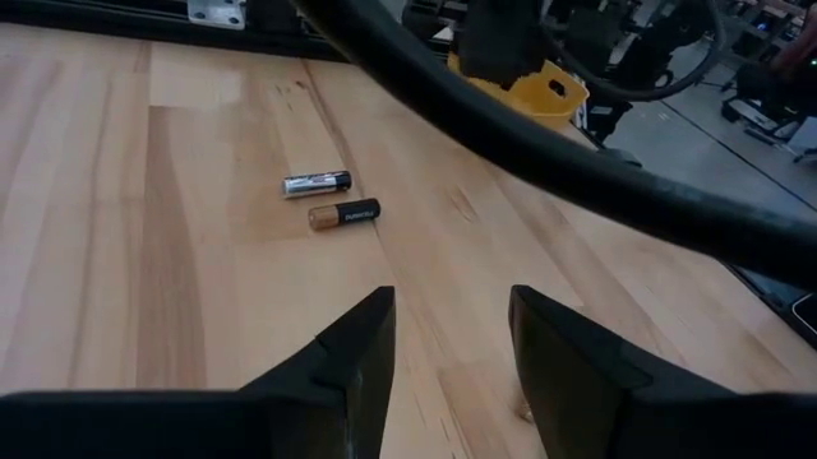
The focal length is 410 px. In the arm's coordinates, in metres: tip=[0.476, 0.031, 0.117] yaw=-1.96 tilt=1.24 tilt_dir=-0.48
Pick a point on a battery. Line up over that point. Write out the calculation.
Battery: pixel (301, 185)
Going straight down, the gripper lands: below the picture
Error right in the picture ≈ -0.066 m
Error up in the picture ≈ 0.168 m
Picture right, in the arm's axes = (cos(yaw), sin(yaw)) = (cos(-1.96), sin(-1.96)) = (-0.379, -0.925)
Picture up, in the arm's axes = (-sin(yaw), cos(yaw)) = (0.925, -0.379)
Move = error right × picture right + error up × picture up = -0.066 × (-0.379, -0.925) + 0.168 × (0.925, -0.379) = (0.180, -0.003) m
Goal = tip + move = (0.476, 0.031) + (0.180, -0.003) = (0.656, 0.028) m
Distance to move = √(0.180² + (-0.003)²) = 0.180 m
Already lined up (within 0.02 m)? 0.180 ≥ 0.02, so no
